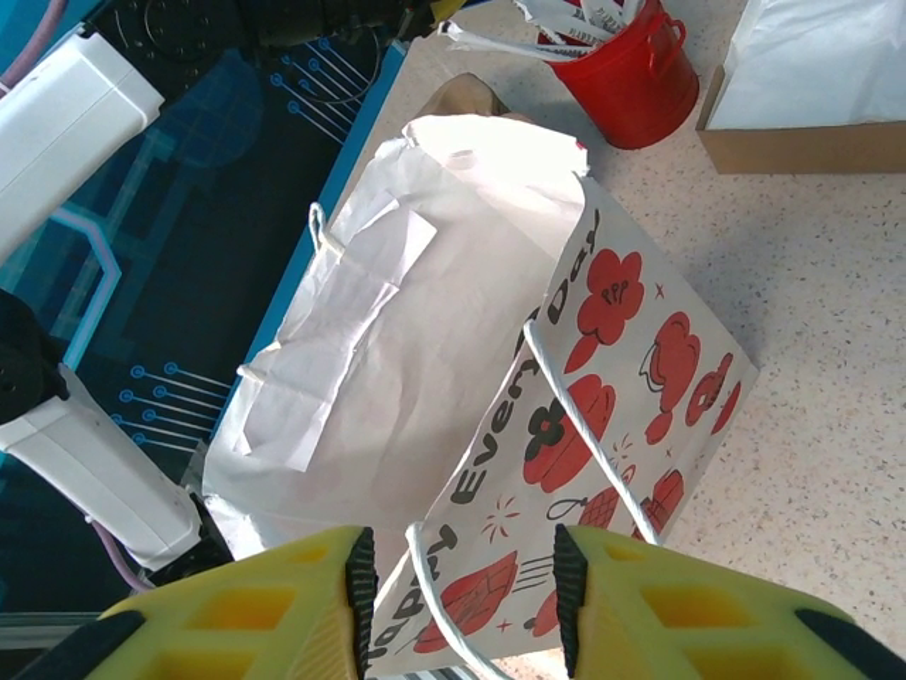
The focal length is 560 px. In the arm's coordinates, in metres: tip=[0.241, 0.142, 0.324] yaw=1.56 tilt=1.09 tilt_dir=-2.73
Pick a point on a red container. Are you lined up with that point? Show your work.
Red container: pixel (637, 84)
Where the gripper would land if lowered straight down: (806, 606)
Error right in the picture ≈ -0.008 m
Error up in the picture ≈ 0.373 m
Picture right, in the arm's axes = (cos(yaw), sin(yaw)) = (cos(1.56), sin(1.56)) = (0.011, 1.000)
Picture up, in the arm's axes = (-sin(yaw), cos(yaw)) = (-1.000, 0.011)
Move = error right · picture right + error up · picture up = -0.008 · (0.011, 1.000) + 0.373 · (-1.000, 0.011) = (-0.373, -0.004) m
Goal = tip + move = (0.241, 0.142) + (-0.373, -0.004) = (-0.132, 0.138) m
Length of the move = √((-0.373)² + (-0.004)²) = 0.373 m
Lined up (within 0.02 m)? 0.373 ≥ 0.02, so no
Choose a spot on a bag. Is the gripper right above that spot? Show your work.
Bag: pixel (627, 340)
Where the gripper would land if lowered straight down: (806, 606)
Error right in the picture ≈ -0.013 m
Error up in the picture ≈ 0.100 m
Picture right, in the arm's axes = (cos(yaw), sin(yaw)) = (cos(1.56), sin(1.56)) = (0.011, 1.000)
Picture up, in the arm's axes = (-sin(yaw), cos(yaw)) = (-1.000, 0.011)
Move = error right · picture right + error up · picture up = -0.013 · (0.011, 1.000) + 0.100 · (-1.000, 0.011) = (-0.100, -0.012) m
Goal = tip + move = (0.241, 0.142) + (-0.100, -0.012) = (0.141, 0.130) m
Length of the move = √((-0.100)² + (-0.012)²) = 0.101 m
Lined up (within 0.02 m)? 0.101 ≥ 0.02, so no
